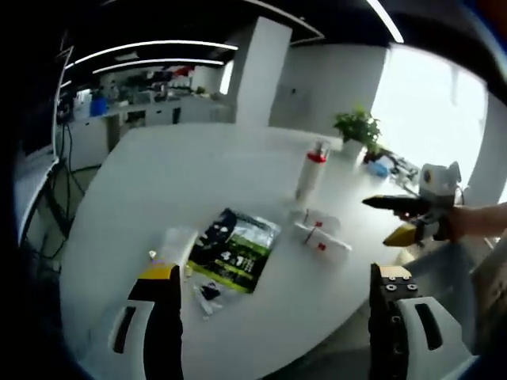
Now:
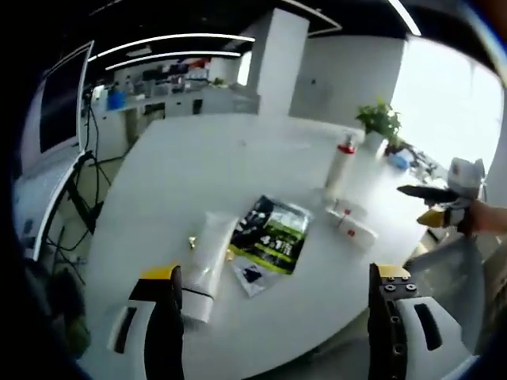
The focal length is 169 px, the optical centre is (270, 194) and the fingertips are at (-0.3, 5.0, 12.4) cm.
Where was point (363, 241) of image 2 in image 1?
[335, 255]
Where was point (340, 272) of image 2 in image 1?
[308, 290]
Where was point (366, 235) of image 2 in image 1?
[338, 248]
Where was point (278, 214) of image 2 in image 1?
[241, 229]
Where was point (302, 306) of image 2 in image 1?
[264, 327]
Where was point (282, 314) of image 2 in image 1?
[242, 335]
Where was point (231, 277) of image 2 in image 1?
[188, 294]
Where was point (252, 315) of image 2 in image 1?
[210, 334]
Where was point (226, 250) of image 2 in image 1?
[184, 266]
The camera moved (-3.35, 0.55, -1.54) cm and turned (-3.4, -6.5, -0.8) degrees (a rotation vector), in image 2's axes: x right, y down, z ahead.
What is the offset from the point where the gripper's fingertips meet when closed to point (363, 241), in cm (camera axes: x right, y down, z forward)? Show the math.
Match in image 1: (335, 255)
Lens distortion: too large to triangulate
Depth ≈ 28.1 cm
Right of the camera ≈ 17.9 cm
Down from the camera ≈ 9.1 cm
From the fingertips = (right, down, depth) − fingertips = (17.9, 9.1, 28.1) − (-0.3, 5.0, 12.4) = (18.2, 4.1, 15.7) cm
Between the fingers? no
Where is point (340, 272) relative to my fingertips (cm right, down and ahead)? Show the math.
Match in image 1: (308, 290)
Lens distortion: too large to triangulate
Depth ≈ 23.6 cm
Right of the camera ≈ 11.3 cm
Down from the camera ≈ 12.6 cm
From the fingertips = (right, down, depth) − fingertips = (11.3, 12.6, 23.6) − (-0.3, 5.0, 12.4) = (11.6, 7.6, 11.2) cm
Between the fingers? no
